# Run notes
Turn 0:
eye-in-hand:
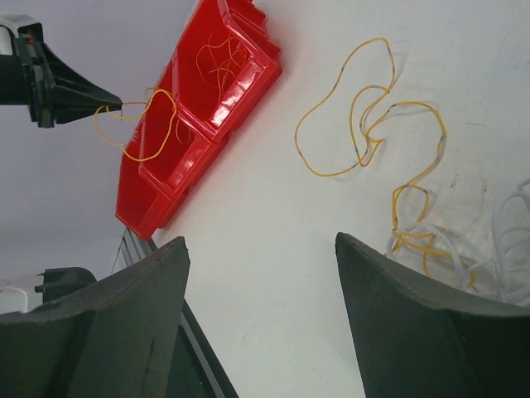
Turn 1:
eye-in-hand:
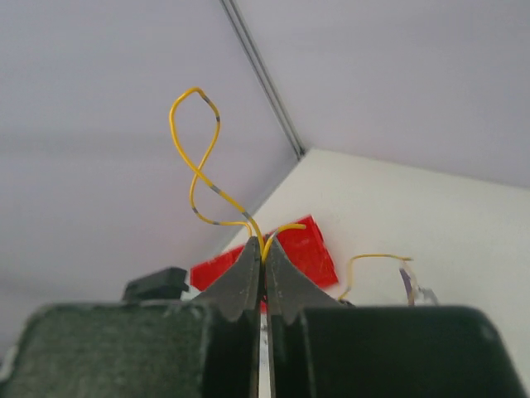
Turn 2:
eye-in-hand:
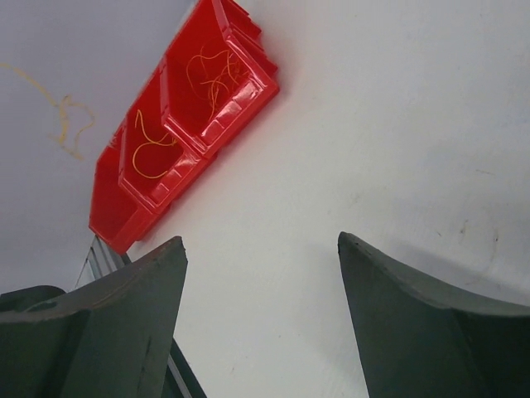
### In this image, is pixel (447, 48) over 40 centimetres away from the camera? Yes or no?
No.

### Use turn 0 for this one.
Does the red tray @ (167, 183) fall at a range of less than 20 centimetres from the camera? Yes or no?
No.

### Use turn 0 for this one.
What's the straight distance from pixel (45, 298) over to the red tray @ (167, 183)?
21.1 centimetres.

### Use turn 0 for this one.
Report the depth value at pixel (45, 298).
40.7 centimetres.

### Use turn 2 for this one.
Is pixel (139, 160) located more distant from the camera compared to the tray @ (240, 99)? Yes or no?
Yes.

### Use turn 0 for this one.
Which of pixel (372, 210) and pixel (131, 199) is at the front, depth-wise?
Pixel (372, 210).

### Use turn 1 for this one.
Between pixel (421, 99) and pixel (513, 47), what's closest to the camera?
Pixel (513, 47).

